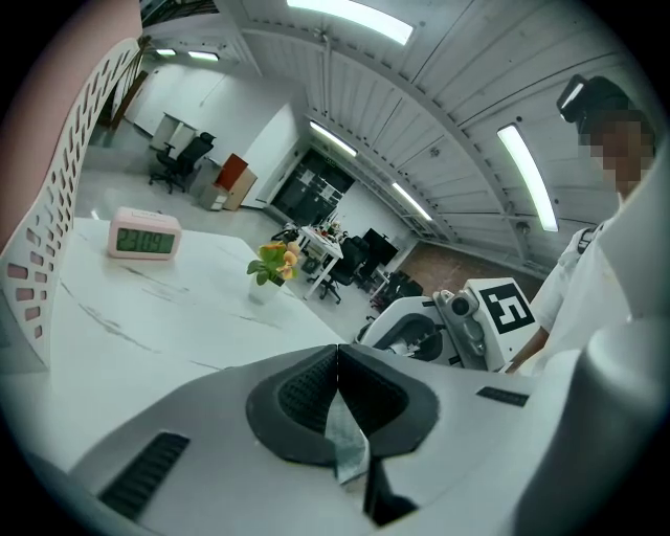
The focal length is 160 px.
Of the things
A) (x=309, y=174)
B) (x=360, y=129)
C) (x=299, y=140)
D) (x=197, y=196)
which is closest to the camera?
(x=197, y=196)

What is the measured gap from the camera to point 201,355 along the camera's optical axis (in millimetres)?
163

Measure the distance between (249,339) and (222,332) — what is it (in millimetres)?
49

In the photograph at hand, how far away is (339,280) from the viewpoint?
237.1 centimetres

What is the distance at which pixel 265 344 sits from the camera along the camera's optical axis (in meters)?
0.26

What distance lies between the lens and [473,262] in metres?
2.79

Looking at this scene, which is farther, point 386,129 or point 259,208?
point 259,208

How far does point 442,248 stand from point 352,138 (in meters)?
3.49

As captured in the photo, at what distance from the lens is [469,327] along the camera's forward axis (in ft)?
0.40

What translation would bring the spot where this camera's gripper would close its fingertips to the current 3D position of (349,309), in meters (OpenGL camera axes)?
(0.216, -0.675, -2.556)

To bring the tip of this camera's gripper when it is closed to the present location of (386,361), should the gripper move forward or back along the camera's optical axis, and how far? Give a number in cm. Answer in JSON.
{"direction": "back", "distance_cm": 3.3}

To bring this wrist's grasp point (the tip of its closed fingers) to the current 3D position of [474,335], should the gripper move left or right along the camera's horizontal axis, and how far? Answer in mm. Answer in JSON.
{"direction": "right", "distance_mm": 125}

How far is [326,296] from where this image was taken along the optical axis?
8.232 feet

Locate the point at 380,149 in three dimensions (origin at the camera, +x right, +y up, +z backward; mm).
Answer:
(907, 2419, -2730)

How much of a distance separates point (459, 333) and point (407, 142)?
3.09m

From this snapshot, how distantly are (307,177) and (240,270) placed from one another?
4583 mm

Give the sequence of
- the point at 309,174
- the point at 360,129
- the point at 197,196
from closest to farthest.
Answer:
1. the point at 197,196
2. the point at 360,129
3. the point at 309,174

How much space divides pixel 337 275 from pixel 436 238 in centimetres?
335.0

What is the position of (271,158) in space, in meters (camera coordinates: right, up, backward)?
(-1.439, 2.433, -2.984)

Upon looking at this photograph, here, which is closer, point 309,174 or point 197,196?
point 197,196

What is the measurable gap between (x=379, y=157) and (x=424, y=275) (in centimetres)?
303.1

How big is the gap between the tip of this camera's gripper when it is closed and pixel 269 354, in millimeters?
214

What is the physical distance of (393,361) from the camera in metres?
0.08

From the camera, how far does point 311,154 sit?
3.99m

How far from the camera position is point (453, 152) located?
5.256 feet

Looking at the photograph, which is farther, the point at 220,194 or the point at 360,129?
the point at 360,129

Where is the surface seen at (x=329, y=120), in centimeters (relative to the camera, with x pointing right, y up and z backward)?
(-14.8, 315.5, -267.9)
